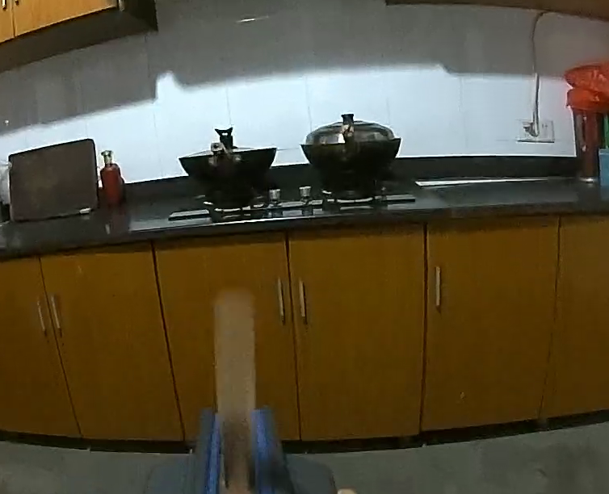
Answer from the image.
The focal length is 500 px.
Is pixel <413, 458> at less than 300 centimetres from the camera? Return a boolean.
True

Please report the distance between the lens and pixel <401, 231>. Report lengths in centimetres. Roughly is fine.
Around 135 centimetres

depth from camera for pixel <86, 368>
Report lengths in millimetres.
Around 1460 millimetres

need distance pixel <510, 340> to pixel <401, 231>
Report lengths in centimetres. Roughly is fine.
Around 49 centimetres

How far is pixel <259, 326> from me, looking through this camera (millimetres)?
Around 1414 millimetres

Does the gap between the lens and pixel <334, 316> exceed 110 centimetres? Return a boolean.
True

